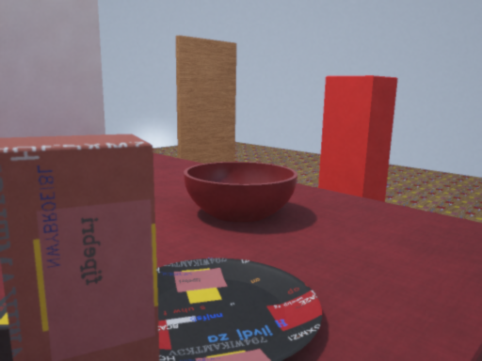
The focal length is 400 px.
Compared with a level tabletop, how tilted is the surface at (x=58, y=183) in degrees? 90°.
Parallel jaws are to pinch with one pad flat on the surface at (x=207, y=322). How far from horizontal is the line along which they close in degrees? 90°.
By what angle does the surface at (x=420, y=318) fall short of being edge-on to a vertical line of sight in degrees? 90°.
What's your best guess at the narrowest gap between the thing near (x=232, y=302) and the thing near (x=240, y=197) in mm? 112 millimetres.
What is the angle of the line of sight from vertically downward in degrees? 77°.
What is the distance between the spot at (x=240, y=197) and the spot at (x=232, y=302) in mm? 180 millimetres.
